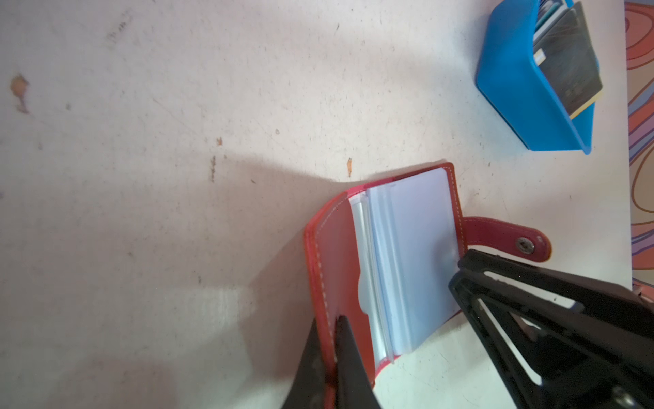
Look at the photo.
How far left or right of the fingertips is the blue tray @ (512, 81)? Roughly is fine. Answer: right by 14 centimetres
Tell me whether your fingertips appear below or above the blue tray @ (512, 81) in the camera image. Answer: below
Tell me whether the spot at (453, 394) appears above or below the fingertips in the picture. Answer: below
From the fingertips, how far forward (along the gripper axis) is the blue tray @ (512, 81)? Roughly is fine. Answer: approximately 12 centimetres
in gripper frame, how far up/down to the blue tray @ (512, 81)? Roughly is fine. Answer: up by 9 centimetres
